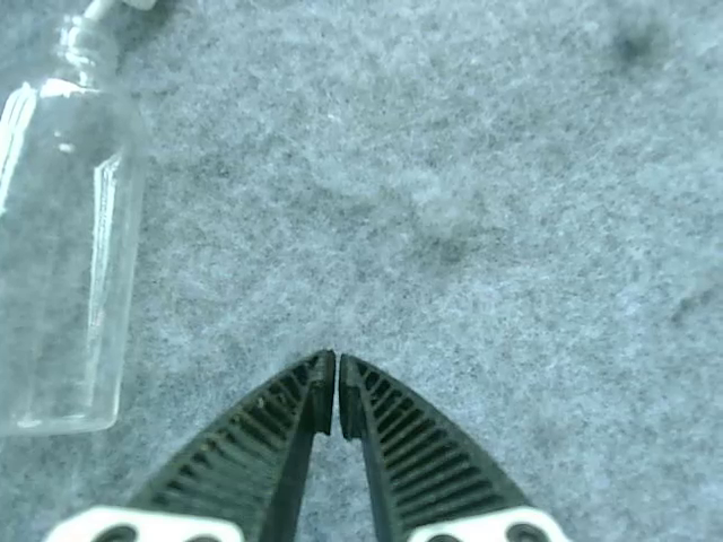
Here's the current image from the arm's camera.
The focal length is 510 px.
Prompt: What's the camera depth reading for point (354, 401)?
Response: 0.115m.

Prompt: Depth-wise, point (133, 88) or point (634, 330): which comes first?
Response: Point (634, 330).

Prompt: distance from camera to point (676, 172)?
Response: 0.151m.

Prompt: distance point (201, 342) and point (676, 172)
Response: 0.148m.

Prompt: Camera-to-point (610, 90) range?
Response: 0.157m.

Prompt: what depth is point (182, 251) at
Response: 0.153m.

